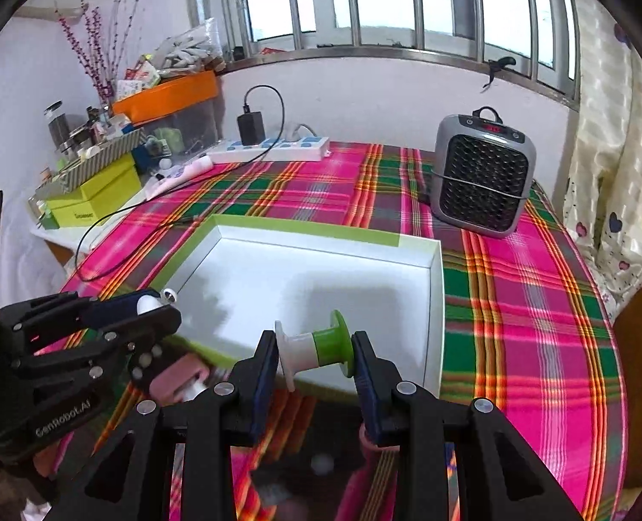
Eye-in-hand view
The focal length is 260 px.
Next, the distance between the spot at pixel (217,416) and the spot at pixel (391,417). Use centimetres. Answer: Somewhere around 4.9 centimetres.
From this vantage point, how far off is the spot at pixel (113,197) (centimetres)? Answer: Approximately 40.3 centimetres.
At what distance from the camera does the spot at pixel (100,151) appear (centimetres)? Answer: It's about 33.4 centimetres away.
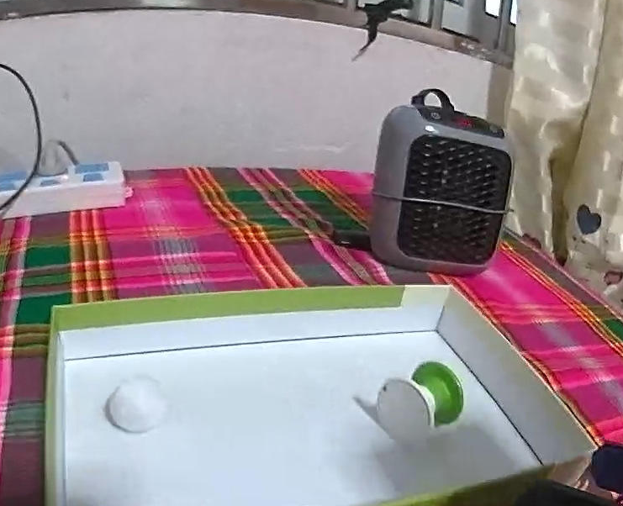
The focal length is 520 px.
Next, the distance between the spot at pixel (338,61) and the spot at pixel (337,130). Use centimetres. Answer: Somewhere around 10.0 centimetres.
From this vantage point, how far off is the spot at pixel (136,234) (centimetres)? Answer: Approximately 40.5 centimetres.
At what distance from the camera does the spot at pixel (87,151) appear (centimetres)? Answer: It's about 60.9 centimetres away.
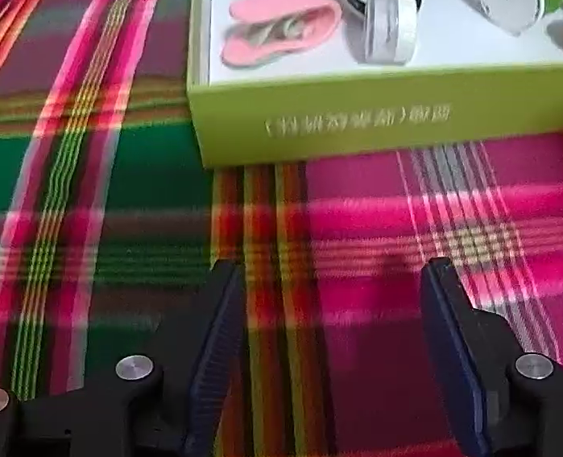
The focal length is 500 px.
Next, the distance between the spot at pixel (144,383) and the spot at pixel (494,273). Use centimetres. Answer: Somewhere around 10.6 centimetres.
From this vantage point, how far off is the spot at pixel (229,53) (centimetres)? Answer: Approximately 18.1 centimetres.
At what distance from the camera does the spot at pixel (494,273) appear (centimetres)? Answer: It's about 13.8 centimetres away.
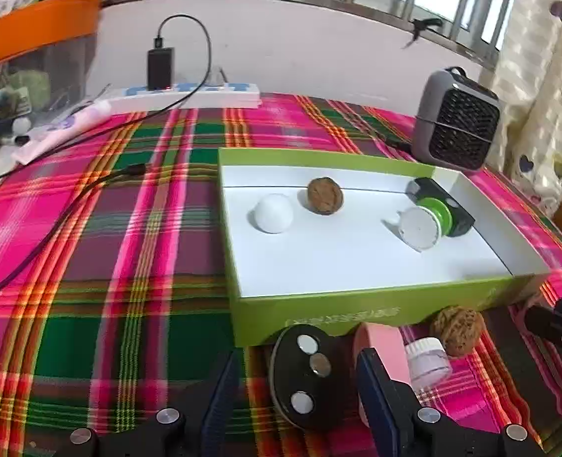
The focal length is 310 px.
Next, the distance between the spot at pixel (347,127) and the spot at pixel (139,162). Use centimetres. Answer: Somewhere around 29.2 centimetres.
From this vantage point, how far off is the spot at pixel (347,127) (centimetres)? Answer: Approximately 42.7 centimetres.
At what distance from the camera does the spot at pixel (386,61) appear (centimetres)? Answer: It's about 59.1 centimetres away.
